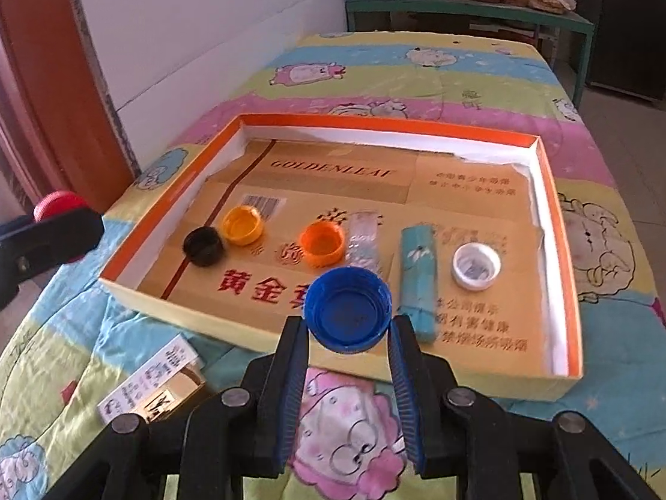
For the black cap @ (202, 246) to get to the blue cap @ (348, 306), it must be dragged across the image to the right.
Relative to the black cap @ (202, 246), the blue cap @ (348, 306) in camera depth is closer.
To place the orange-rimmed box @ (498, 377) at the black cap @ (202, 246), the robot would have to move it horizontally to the left in the image.
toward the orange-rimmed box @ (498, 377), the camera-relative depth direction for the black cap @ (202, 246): closer
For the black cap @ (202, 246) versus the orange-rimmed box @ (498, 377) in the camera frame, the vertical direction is up.
